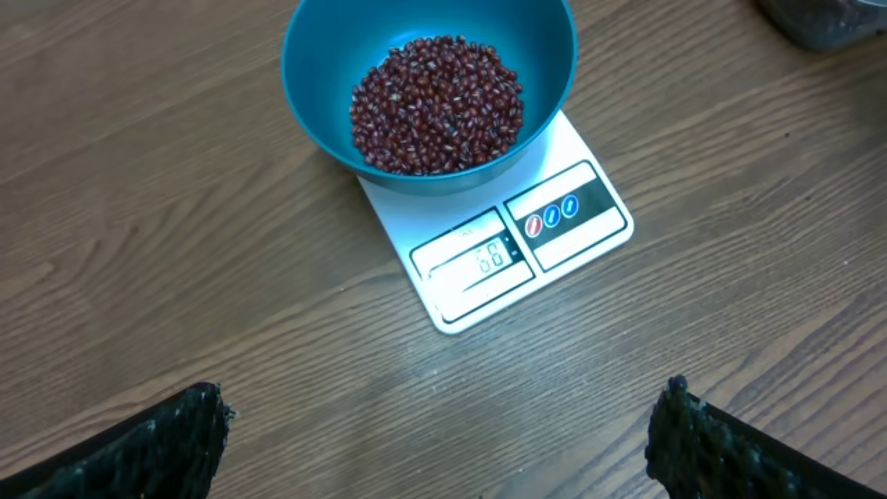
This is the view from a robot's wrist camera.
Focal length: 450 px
Please report the left/right offset of the white scale located at x=556, y=228 from the gripper.

right: 75 millimetres

Estimate how much forward motion is left before the fingertips draw even with the grey display located at x=477, y=257.

approx. 198 millimetres

I need to center on the grey display located at x=477, y=257. Shift left or right?

right

How far does the arm still need to advance before the fingertips are even with the white scale located at x=556, y=228?

approx. 209 millimetres

Give the end-effector-frame move to the blue bowl located at x=318, y=69, all three parts.

left: 80 millimetres; up: 50 millimetres; forward: 234 millimetres

